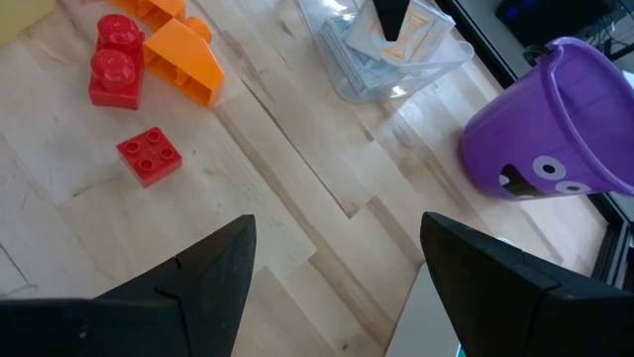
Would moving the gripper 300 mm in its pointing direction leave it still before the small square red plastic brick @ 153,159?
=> no
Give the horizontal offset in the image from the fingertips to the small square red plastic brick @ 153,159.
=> I'd say 127 mm to the left.
